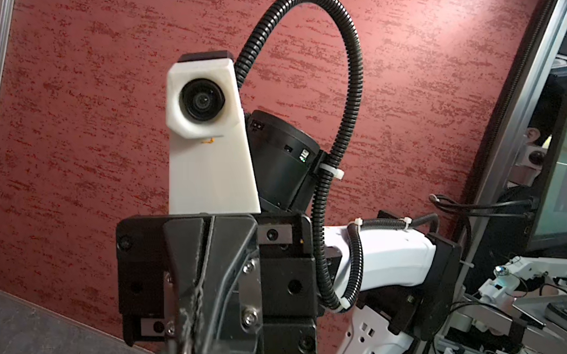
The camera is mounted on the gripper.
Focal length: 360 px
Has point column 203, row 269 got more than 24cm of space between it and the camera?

No.

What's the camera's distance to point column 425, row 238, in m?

About 0.478m.

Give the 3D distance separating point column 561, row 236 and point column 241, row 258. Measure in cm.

Roughly 75.6cm in a straight line.

